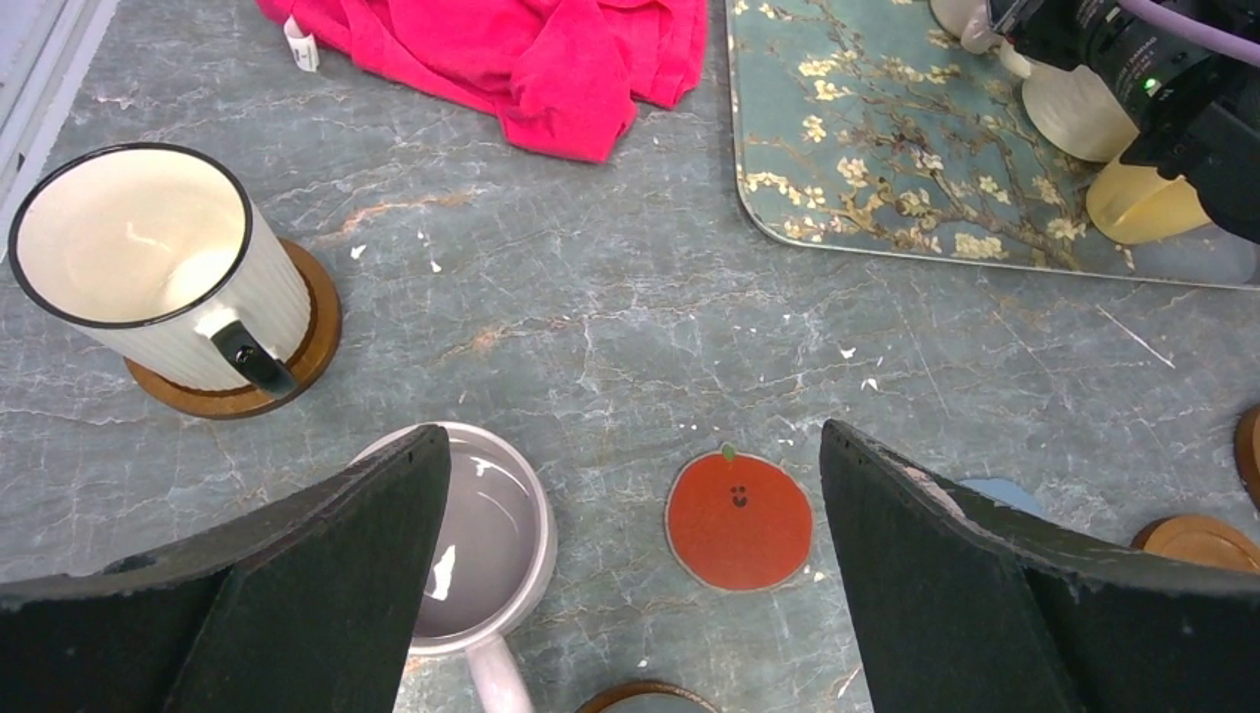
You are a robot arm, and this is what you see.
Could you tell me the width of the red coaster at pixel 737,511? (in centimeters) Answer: I'd put it at 8.7 cm.
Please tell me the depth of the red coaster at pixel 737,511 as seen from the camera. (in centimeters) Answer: The depth is 37.0 cm.
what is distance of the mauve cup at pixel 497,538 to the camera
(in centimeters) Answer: 33.9 cm, roughly.
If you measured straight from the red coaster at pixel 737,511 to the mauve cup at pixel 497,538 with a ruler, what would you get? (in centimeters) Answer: 13.6 cm
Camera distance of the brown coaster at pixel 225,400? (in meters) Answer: The brown coaster at pixel 225,400 sits about 0.332 m away.
